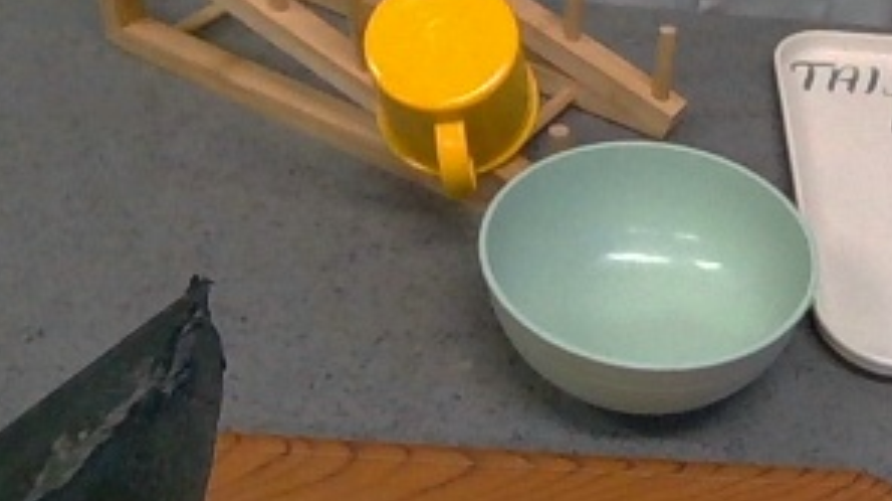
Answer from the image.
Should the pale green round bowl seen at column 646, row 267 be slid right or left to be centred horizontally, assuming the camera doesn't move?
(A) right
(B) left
(B) left
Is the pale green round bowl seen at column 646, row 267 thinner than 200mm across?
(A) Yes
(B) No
(A) Yes
